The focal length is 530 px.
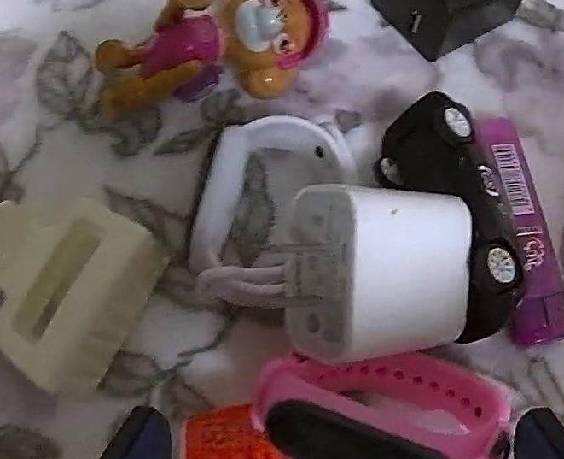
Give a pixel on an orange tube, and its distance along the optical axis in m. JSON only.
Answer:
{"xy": [247, 457], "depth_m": 0.122}

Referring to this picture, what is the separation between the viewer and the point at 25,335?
0.132 m

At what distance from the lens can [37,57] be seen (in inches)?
7.86

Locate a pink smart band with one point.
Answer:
[384, 422]

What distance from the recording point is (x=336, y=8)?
0.205 metres

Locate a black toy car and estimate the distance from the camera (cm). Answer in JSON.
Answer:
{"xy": [466, 174], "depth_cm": 14.0}

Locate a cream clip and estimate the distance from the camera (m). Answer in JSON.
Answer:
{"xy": [67, 295], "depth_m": 0.131}

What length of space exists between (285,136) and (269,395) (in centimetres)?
8.2

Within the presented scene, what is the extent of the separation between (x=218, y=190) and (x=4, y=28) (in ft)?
0.520

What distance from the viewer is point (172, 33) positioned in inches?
6.22

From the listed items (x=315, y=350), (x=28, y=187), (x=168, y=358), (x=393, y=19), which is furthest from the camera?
(x=393, y=19)

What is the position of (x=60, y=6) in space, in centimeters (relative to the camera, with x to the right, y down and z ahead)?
(-10.3, -10.3, 21.0)

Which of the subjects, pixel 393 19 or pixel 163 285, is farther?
pixel 393 19

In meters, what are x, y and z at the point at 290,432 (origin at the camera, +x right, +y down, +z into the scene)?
(0.001, 0.044, 0.108)

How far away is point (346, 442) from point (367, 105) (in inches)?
4.81

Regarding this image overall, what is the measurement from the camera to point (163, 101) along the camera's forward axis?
0.188 m

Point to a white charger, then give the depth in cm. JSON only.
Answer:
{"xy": [384, 274], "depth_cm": 11.7}

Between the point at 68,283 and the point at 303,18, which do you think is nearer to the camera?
the point at 68,283

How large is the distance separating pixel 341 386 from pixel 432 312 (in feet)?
0.096

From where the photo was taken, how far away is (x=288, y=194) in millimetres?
171

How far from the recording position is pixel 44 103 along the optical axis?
0.190 m

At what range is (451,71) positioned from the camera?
7.51 inches

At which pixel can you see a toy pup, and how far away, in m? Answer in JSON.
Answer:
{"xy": [213, 38], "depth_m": 0.160}
